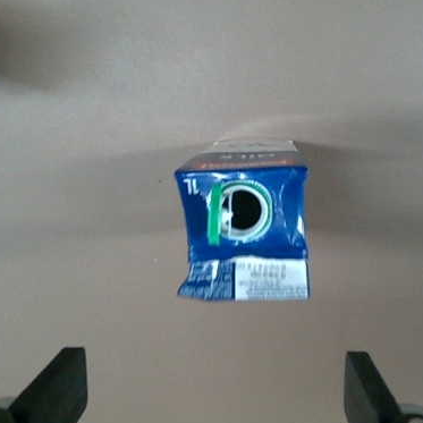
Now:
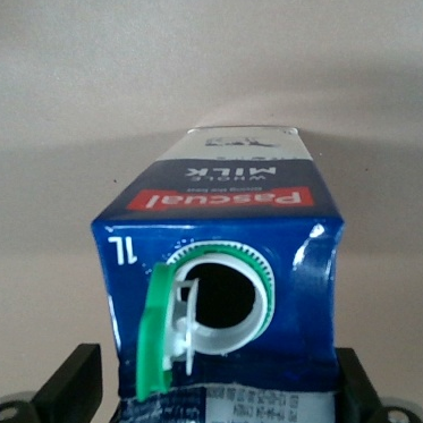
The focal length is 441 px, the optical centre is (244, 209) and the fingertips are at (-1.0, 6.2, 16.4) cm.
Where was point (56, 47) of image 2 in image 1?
[121, 85]
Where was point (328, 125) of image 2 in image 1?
[314, 137]
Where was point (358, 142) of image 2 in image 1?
[337, 149]
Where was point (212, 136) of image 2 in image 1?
[233, 143]
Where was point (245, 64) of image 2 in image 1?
[254, 95]
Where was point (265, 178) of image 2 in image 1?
[267, 157]
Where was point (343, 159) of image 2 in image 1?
[326, 163]
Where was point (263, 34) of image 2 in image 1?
[266, 75]
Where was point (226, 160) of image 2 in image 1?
[243, 152]
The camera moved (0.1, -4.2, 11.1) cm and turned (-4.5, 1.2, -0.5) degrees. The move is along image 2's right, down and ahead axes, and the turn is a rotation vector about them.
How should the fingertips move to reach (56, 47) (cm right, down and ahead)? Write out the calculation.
Match in image 1: (121, 85)
Lens distortion: small
With the camera's turn undone = (121, 85) rotated by (4.5, -1.2, 0.5) degrees = (109, 45)
Parallax in x = 109 - 56 = 53 px
Pixels from centre = 109 - 244 = -135 px
Depth = (focal length * move right - pixels from centre * move ahead) / parallax = (441 * 0.1 - (-135) * 11.1) / 53 = (44.1 - (-1498.5)) / 53 = 1542.6 / 53 = 29.1 cm
Right of the camera = (x - centre x) * depth / focal length = (56 - 244) * 29.1 / 441 = -12.4 cm
Down from the camera = (y - centre y) * depth / focal length = (47 - 209) * 29.1 / 441 = -10.7 cm
From the fingertips = (right, down, depth) - fingertips = (-12.4, -10.7, 29.1) - (-1.0, 6.2, 16.4) = (-11.4, -16.9, 12.7) cm
Between the fingers? no
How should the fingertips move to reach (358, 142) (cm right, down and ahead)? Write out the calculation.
Match in image 1: (337, 149)
Lens distortion: small
With the camera's turn undone = (337, 149) rotated by (4.5, -1.2, 0.5) degrees = (329, 114)
Parallax in x = 329 - 358 = -29 px
Pixels from centre = 329 - 244 = 85 px
Depth = (focal length * move right - pixels from centre * move ahead) / parallax = (441 * 0.1 - 85 * 11.1) / (-29) = (44.1 - 943.5) / (-29) = -899.4 / (-29) = 31.0 cm
Right of the camera = (x - centre x) * depth / focal length = (358 - 244) * 31.0 / 441 = 8.0 cm
Down from the camera = (y - centre y) * depth / focal length = (142 - 209) * 31.0 / 441 = -4.7 cm
From the fingertips = (right, down, depth) - fingertips = (8.0, -4.7, 31.0) - (-1.0, 6.2, 16.4) = (9.0, -10.9, 14.6) cm
Between the fingers? no
